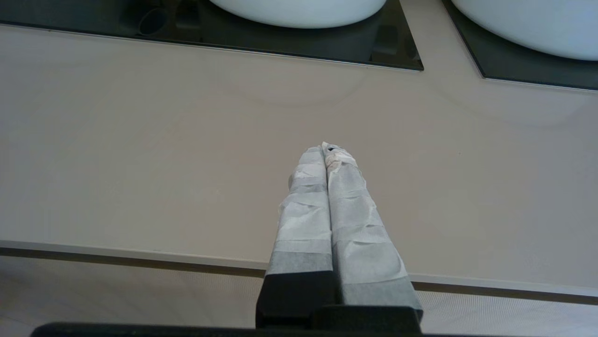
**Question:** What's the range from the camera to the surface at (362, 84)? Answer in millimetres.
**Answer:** Roughly 372 millimetres

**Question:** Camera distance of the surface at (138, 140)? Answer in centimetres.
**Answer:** Roughly 29.6 centimetres

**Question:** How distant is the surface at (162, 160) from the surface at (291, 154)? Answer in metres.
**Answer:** Roughly 0.122 metres

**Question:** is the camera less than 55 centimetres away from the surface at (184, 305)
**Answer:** Yes

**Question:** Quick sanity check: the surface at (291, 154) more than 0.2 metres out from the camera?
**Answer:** Yes

